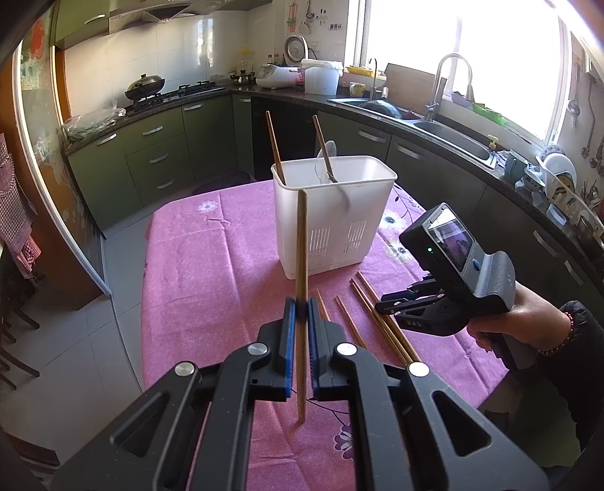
* **range the surface at [156, 114] to the surface at [473, 176]:** 175.2 centimetres
* **range the surface at [245, 213] to the surface at [404, 387]:** 42.1 centimetres
* **range the surface at [333, 375] to the surface at [319, 406]:** 19.8 centimetres
* **the surface at [319, 406] depth from viewpoint:** 21.7 centimetres
* **camera range to the surface at [156, 114]:** 113.9 centimetres
* **proximity winner the surface at [333, 375] vs the surface at [473, 176]:** the surface at [333, 375]
* **the surface at [245, 213] camera distance:** 44.3 centimetres
* **depth at the surface at [367, 332]:** 28.4 centimetres
